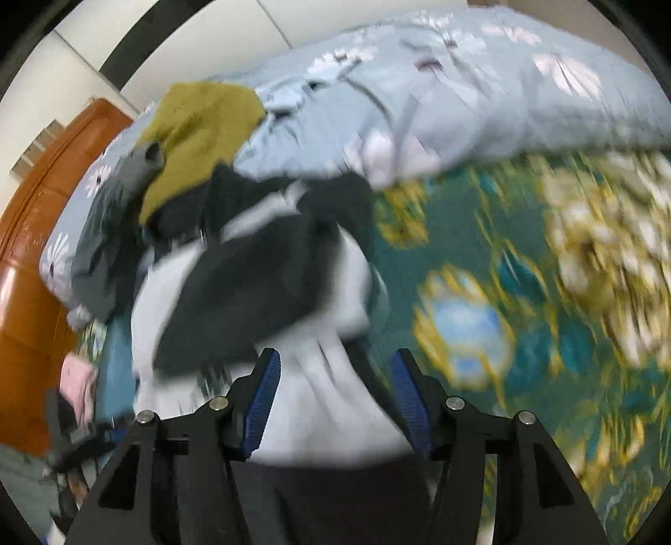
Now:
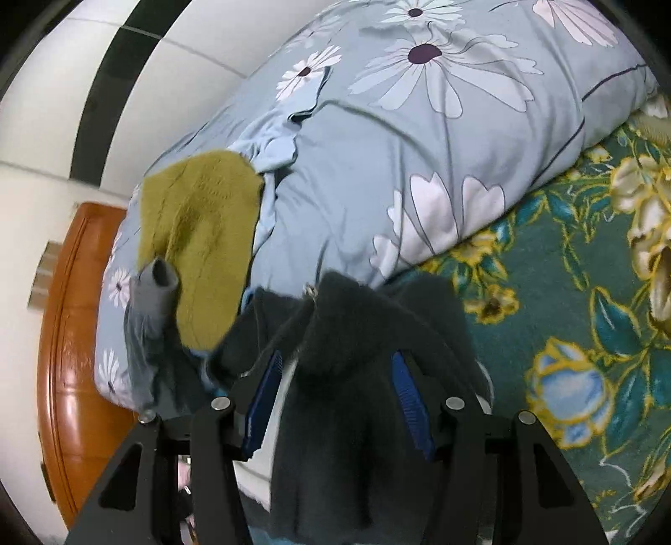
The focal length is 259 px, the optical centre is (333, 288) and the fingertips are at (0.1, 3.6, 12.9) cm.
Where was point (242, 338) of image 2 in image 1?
[185, 208]
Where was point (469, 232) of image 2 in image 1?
[405, 180]
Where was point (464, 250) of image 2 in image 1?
[396, 194]
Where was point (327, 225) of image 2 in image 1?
[298, 151]
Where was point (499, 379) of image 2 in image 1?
[395, 294]
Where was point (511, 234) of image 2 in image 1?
[439, 193]
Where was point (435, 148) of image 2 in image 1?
[399, 118]
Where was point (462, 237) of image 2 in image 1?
[398, 182]
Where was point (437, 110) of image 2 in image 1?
[414, 97]
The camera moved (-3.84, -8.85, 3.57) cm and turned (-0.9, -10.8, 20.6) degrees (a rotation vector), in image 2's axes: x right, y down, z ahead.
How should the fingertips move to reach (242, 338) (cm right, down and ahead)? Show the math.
Match in image 1: (185, 208)
Lens distortion: significant, but it mostly cancels in the depth
Corrected for the turn = (185, 208) rotated by (0.9, 10.8, -20.6) degrees = (226, 255)
Parallax in y = 255 - 338 = -83 px
Pixels from centre = 255 - 288 = -33 px
Depth = (focal length * move down - pixels from centre * move ahead) / parallax = (259 * (-8.85) - (-33) * 3.57) / (-83) = (-2292.15 - (-117.81)) / (-83) = -2174.34 / (-83) = 26.2 cm
Right of the camera ≈ -9.8 cm
Down from the camera ≈ 5.4 cm
From the fingertips = (right, down, depth) - fingertips = (-9.8, 5.4, 26.2) - (0.1, 3.6, 12.9) = (-9.9, 1.8, 13.3) cm
Would closing now pinch that exact spot? no
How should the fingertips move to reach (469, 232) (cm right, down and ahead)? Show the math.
Match in image 1: (405, 180)
Lens distortion: too large to triangulate
Depth by eye ≈ 18.0 cm
Right of the camera ≈ 10.7 cm
Down from the camera ≈ -4.4 cm
From the fingertips = (right, down, depth) - fingertips = (10.7, -4.4, 18.0) - (0.1, 3.6, 12.9) = (10.6, -8.0, 5.1) cm
Would closing now pinch that exact spot? no
